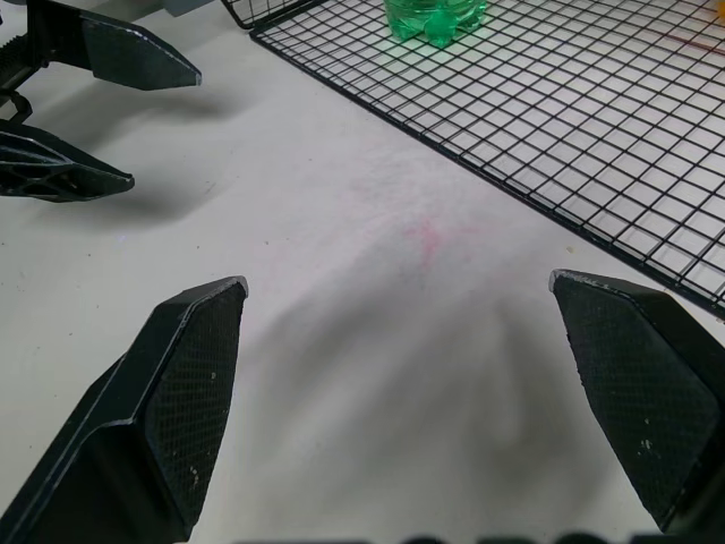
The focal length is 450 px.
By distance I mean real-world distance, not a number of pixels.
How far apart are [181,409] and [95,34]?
20.3 centimetres

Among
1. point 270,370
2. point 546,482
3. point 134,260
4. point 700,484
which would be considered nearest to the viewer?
point 700,484

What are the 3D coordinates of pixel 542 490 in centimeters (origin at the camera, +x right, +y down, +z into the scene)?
(4.9, 5.8, 11.6)

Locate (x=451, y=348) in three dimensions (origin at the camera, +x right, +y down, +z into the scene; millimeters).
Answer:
(31, 26, 147)

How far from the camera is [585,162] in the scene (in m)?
0.191

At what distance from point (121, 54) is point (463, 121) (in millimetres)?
164

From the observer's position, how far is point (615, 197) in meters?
0.176

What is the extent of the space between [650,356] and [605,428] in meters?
0.022

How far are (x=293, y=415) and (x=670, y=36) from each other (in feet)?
0.903

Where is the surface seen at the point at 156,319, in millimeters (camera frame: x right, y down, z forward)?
(-33, 8, 72)

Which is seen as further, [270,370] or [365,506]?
[270,370]

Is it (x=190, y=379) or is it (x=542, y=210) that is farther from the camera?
(x=542, y=210)

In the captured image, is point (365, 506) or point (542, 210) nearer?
point (365, 506)

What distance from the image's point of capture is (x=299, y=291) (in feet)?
0.557

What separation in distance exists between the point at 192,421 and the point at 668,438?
7.3 centimetres

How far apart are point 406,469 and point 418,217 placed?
100mm

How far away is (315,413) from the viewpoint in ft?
0.459

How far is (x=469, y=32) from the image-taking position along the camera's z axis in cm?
27.2

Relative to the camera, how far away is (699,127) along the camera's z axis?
19.3 cm

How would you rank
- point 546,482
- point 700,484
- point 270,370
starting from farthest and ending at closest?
point 270,370, point 546,482, point 700,484

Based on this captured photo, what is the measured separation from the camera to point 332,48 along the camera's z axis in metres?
0.285

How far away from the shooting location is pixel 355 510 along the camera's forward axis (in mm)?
121

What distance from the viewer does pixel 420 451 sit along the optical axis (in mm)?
129
